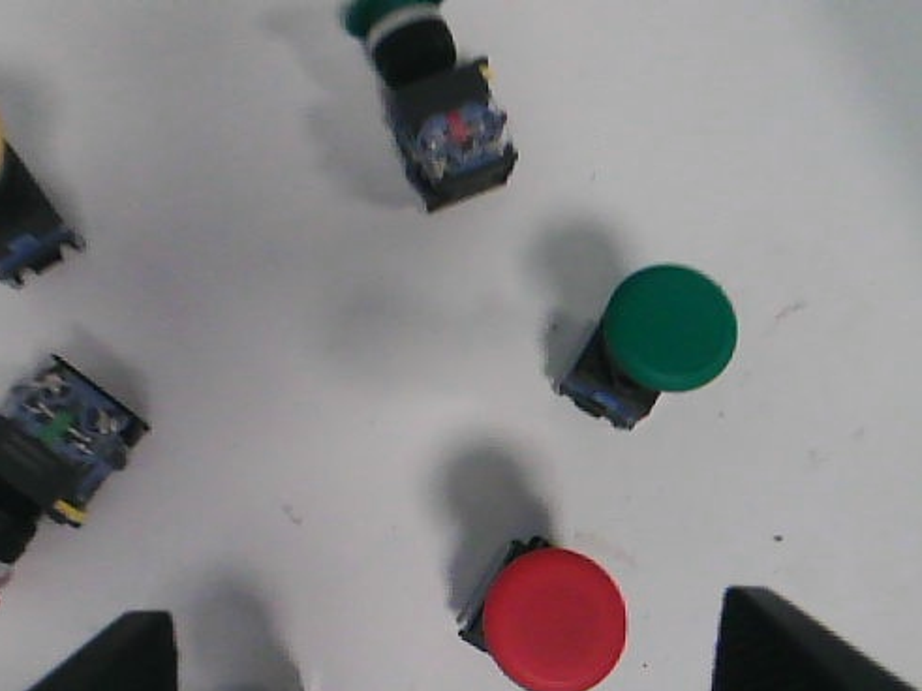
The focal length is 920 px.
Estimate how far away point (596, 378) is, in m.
0.30
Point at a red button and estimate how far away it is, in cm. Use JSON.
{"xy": [554, 614], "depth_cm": 24.8}
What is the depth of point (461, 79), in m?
0.32
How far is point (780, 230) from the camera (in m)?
0.35
